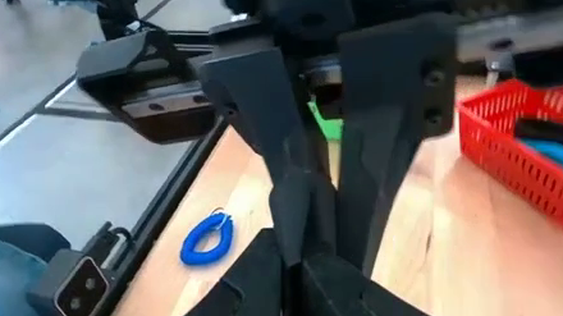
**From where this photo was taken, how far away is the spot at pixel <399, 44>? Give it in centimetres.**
11.3

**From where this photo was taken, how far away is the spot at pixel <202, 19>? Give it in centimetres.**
291.0

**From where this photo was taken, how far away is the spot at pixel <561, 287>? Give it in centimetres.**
31.6

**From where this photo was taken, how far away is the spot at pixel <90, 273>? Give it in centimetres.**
29.7

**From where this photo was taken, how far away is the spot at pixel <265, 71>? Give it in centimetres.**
12.4

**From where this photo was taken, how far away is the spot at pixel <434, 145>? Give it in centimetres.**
45.2

